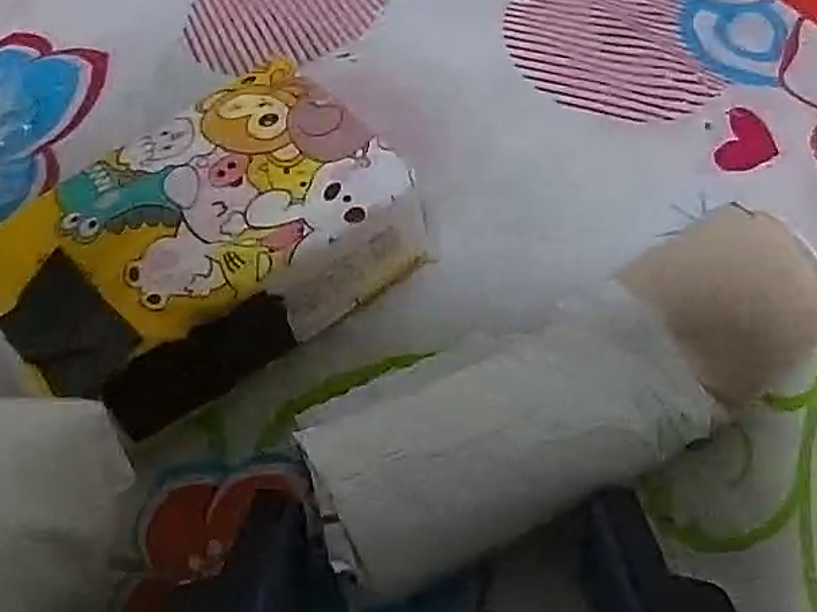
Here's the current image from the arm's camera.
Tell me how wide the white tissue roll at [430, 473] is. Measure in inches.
1.0 inches

